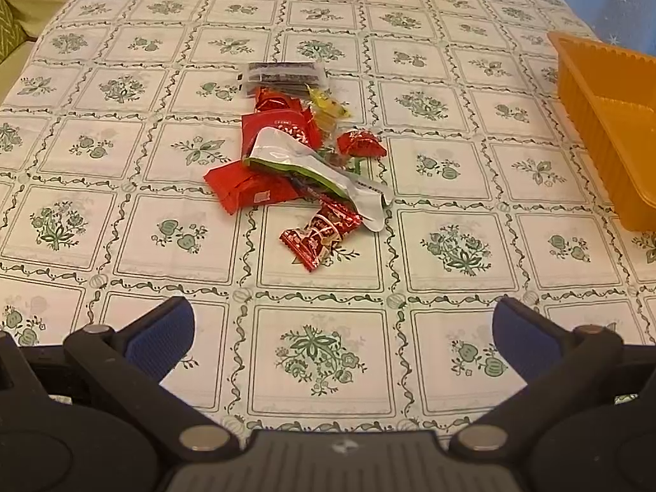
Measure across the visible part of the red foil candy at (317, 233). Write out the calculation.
True span ≈ 5.1 cm
Endpoints: (295, 253), (348, 207)
Span in the image = √((348 − 295)² + (253 − 207)²) = 70 px
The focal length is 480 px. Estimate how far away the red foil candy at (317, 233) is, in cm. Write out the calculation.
Depth = focal length × true span / span in the image = 480 × 5.1 / 70 = 35.0 cm
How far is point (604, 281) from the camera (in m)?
0.34
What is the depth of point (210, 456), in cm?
5.7
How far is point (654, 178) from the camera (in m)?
0.44
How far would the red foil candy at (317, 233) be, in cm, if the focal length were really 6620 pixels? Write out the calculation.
Depth = focal length × true span / span in the image = 6620 × 5.1 / 70 = 482.3 cm
